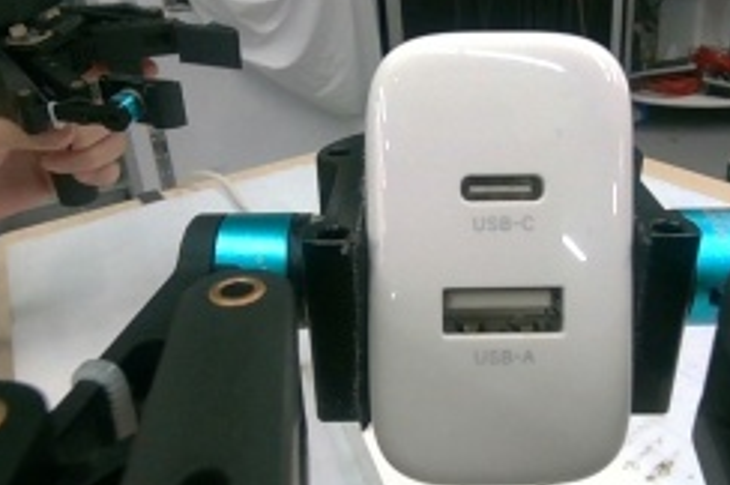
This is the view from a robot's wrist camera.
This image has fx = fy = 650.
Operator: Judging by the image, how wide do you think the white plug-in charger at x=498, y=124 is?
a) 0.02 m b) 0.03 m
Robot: b) 0.03 m
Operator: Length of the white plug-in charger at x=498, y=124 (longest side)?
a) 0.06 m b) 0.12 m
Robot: a) 0.06 m
